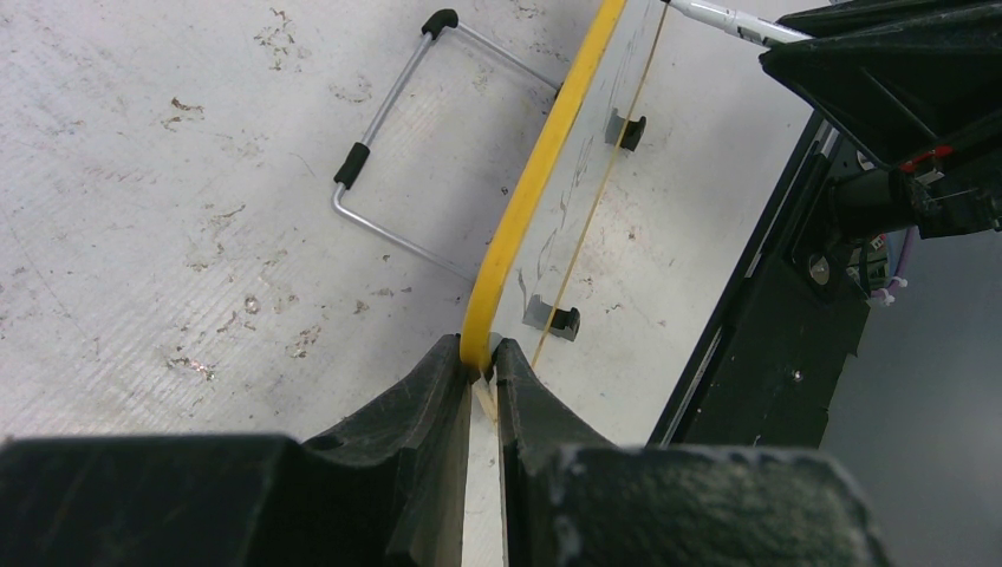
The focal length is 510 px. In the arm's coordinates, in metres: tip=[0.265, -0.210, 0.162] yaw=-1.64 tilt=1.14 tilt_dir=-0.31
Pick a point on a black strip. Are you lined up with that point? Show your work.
Black strip: at (356, 158)
Where the gripper would land if it went straight down: (366, 366)
Error right in the picture ≈ -0.014 m
Error up in the picture ≈ 0.117 m
Picture right, in the arm's axes = (cos(yaw), sin(yaw)) = (cos(-1.64), sin(-1.64)) = (-0.069, -0.998)
Picture up, in the arm's axes = (-sin(yaw), cos(yaw)) = (0.998, -0.069)
Move = error right × picture right + error up × picture up = -0.014 × (-0.069, -0.998) + 0.117 × (0.998, -0.069) = (0.118, 0.006) m
Target = tip + move = (0.265, -0.210) + (0.118, 0.006) = (0.383, -0.204) m
Distance to move = √(0.118² + 0.006²) = 0.118 m
Lined up (within 0.02 m)? 0.118 ≥ 0.02, so no
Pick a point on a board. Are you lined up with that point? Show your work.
Board: at (554, 177)
Where the gripper would land if it went straight down: (366, 366)
Error right in the picture ≈ 0.002 m
Error up in the picture ≈ 0.039 m
Picture right, in the arm's axes = (cos(yaw), sin(yaw)) = (cos(-1.64), sin(-1.64)) = (-0.069, -0.998)
Picture up, in the arm's axes = (-sin(yaw), cos(yaw)) = (0.998, -0.069)
Move = error right × picture right + error up × picture up = 0.002 × (-0.069, -0.998) + 0.039 × (0.998, -0.069) = (0.039, -0.005) m
Target = tip + move = (0.265, -0.210) + (0.039, -0.005) = (0.304, -0.215) m
Distance to move = √(0.039² + (-0.005)²) = 0.039 m
Lined up (within 0.02 m)? 0.039 ≥ 0.02, so no
